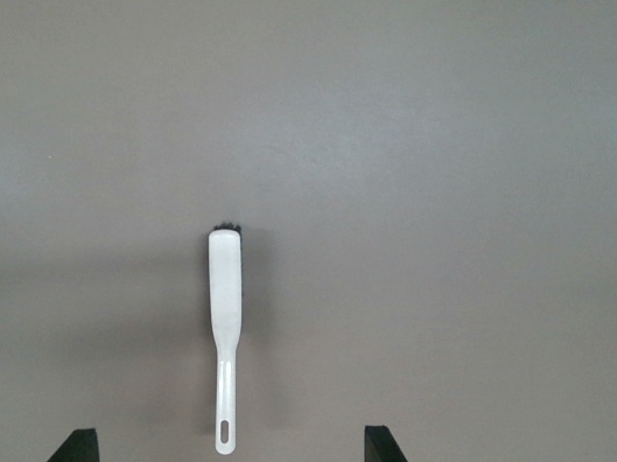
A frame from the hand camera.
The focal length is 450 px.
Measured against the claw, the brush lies left.
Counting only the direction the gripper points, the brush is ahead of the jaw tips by 396 mm.
